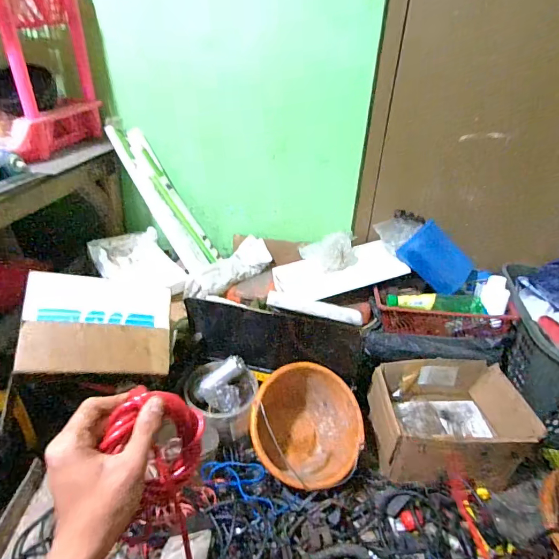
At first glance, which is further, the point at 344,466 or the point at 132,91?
the point at 132,91

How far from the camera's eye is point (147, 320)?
79.4cm

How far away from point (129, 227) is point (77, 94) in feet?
1.26

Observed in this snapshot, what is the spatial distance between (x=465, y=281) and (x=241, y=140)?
0.69 meters

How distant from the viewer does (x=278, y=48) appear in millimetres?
878

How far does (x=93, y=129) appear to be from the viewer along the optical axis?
1014mm

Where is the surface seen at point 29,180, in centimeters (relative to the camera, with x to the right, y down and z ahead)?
(-53.8, -21.3, 83.1)

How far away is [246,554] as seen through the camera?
70.4 cm

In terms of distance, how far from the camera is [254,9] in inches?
32.98

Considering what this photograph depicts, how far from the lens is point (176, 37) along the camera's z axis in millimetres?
870

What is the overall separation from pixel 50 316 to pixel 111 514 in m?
0.52

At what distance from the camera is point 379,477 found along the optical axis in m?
0.87

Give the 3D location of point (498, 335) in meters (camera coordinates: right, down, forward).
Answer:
(0.527, 0.135, 0.947)

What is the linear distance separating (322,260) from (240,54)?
1.705 feet

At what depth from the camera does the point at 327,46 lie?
870 millimetres

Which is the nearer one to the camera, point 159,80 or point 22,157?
point 22,157

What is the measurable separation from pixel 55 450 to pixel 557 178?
1.22 m

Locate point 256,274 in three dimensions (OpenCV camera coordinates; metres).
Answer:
(-0.068, -0.015, 1.130)

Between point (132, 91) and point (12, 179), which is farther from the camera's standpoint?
point (132, 91)

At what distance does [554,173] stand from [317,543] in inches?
41.23

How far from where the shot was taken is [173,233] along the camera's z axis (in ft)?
3.57
